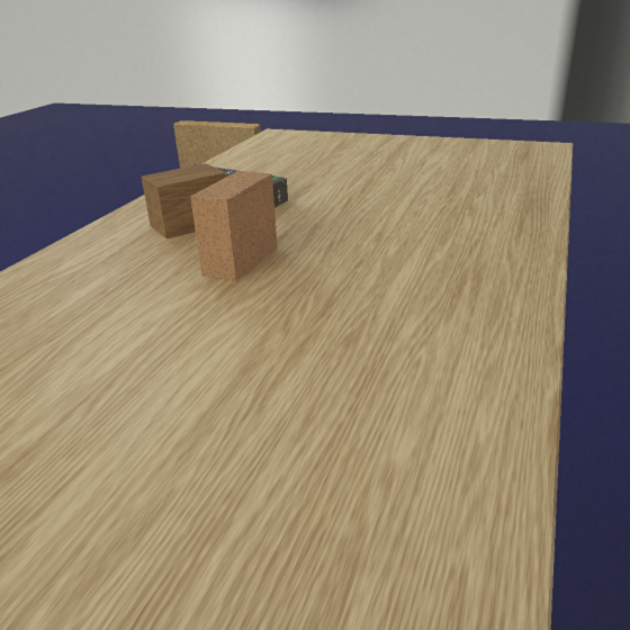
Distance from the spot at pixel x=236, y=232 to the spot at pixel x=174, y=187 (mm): 167 mm
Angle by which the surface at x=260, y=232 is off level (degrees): 90 degrees
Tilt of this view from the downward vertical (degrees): 61 degrees
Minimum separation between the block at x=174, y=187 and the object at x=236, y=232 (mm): 81 mm
